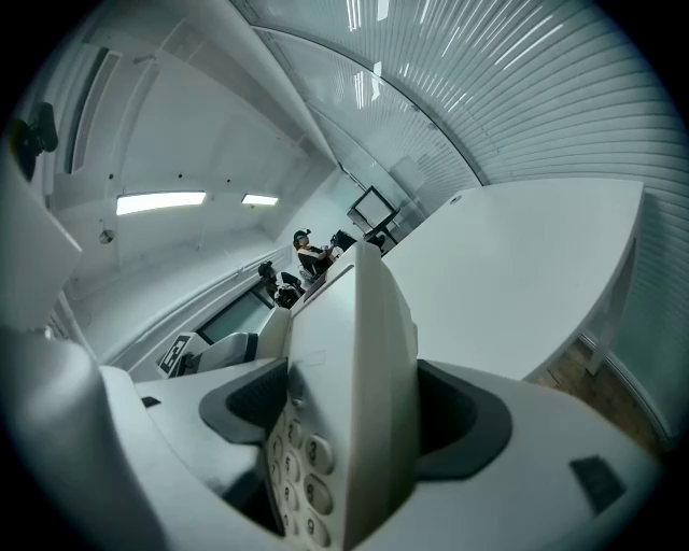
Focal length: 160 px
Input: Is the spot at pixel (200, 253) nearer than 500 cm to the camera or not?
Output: Yes.
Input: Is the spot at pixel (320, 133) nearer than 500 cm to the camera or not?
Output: Yes.
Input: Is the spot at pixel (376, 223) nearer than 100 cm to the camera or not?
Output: No.
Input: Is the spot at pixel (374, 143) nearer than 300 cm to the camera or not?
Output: Yes.
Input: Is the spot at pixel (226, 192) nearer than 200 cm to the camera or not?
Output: No.
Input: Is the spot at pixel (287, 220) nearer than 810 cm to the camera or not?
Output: Yes.
